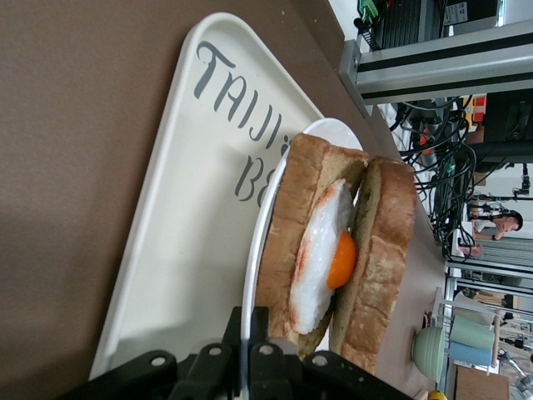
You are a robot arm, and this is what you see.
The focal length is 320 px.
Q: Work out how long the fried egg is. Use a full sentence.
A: The maximum extent of the fried egg is roughly 87 millimetres.
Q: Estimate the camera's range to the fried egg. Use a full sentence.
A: Looking through the camera, the fried egg is about 169 millimetres away.
